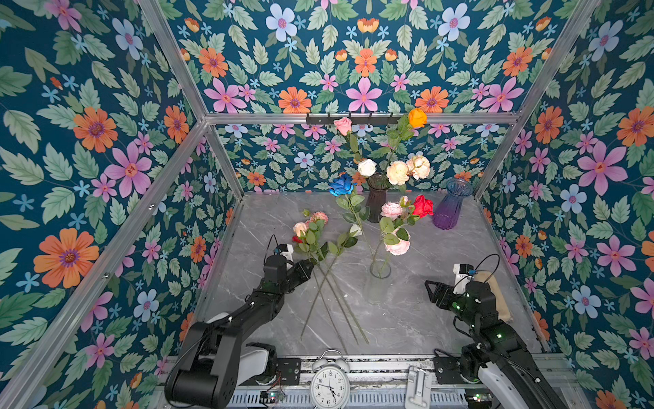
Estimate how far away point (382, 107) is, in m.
0.927
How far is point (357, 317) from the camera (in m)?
0.859
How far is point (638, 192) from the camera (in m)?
0.583
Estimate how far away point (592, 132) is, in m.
0.688
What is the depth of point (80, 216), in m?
0.534
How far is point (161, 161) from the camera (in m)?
0.762
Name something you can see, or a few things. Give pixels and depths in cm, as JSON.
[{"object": "yellow rose stem", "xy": [417, 117], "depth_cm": 86.1}, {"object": "pink double carnation stem", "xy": [396, 239], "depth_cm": 64.0}, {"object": "pink rose stem", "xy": [343, 125], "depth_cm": 84.5}, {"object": "red rose stem", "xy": [423, 207], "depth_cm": 59.5}, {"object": "cream double-bloom flower stem", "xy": [399, 172], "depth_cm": 77.6}, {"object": "clear glass cup", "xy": [379, 272], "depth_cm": 79.2}]
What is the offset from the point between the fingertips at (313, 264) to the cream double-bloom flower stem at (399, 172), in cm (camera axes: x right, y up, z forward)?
28.3, 31.0, -12.0
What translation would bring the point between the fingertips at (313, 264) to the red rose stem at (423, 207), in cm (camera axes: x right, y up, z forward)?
30.2, 19.5, -30.2
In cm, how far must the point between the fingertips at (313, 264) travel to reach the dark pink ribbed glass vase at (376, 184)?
37.6
